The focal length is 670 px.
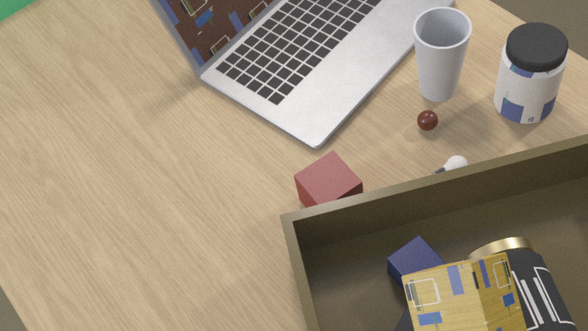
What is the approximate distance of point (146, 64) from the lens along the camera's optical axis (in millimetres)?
944

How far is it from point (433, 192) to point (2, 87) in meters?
0.629

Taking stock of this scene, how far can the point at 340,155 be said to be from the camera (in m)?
0.816

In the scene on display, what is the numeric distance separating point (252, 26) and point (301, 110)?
16.9cm

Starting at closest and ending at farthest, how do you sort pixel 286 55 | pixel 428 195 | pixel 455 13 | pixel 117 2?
pixel 428 195 < pixel 455 13 < pixel 286 55 < pixel 117 2

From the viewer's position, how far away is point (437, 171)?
764 millimetres

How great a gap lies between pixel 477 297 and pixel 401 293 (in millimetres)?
182

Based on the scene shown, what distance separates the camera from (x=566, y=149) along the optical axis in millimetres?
694

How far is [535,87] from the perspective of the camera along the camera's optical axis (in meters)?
0.743

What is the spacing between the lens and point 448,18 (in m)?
0.790

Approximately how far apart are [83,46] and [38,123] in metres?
0.142

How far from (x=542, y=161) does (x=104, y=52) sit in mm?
616

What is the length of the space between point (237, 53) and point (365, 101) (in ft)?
0.629

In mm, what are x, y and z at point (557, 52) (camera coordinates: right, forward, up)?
(283, 722, 122)

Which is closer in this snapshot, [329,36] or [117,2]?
[329,36]

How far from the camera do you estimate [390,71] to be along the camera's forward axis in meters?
0.868

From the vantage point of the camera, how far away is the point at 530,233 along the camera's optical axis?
0.725 metres

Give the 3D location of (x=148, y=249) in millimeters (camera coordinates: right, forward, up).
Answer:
(-168, 779, -98)

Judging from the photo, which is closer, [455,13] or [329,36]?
[455,13]

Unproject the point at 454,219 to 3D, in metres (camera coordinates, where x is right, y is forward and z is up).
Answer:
(0.178, 0.746, -0.060)

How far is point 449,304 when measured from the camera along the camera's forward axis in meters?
0.546

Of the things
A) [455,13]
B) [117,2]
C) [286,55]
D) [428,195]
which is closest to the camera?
[428,195]

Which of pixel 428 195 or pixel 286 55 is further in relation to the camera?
pixel 286 55
